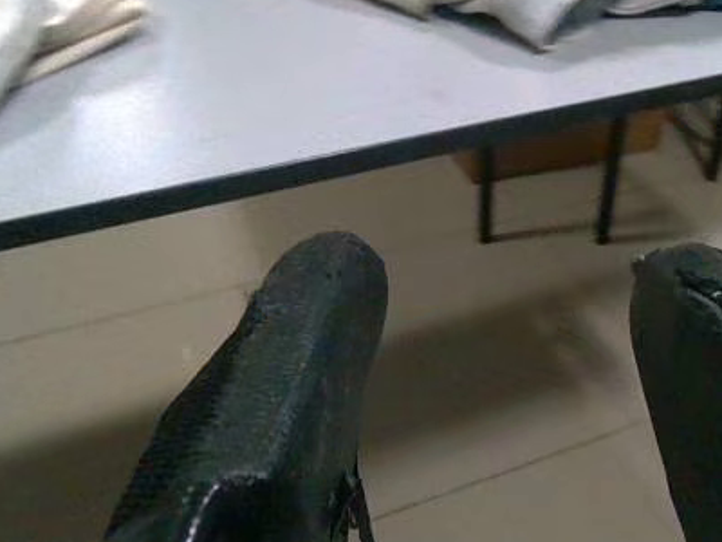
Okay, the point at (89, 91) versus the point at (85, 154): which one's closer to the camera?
Going with the point at (85, 154).
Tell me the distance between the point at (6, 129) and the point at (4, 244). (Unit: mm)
Best guess: 101 millimeters.
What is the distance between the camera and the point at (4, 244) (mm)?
Close to 360 millimeters.
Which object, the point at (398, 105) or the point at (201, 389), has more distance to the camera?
The point at (398, 105) is more distant.
